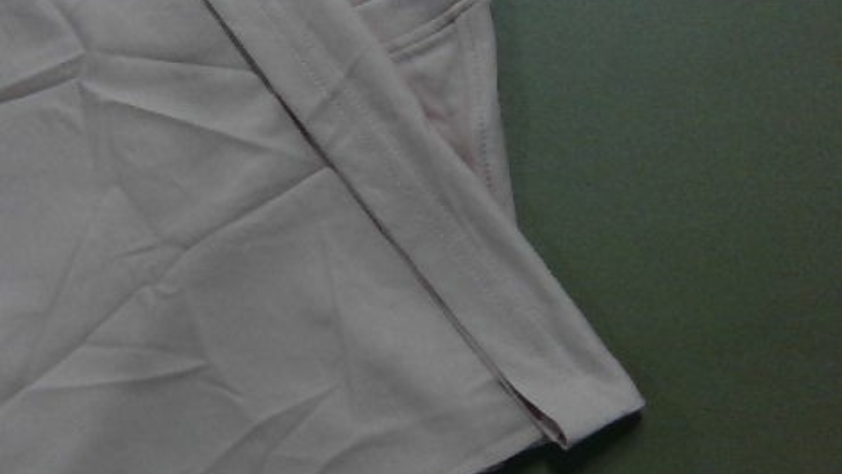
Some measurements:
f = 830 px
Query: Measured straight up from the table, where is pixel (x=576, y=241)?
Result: ~0.000 m.
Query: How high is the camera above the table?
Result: ~0.270 m.
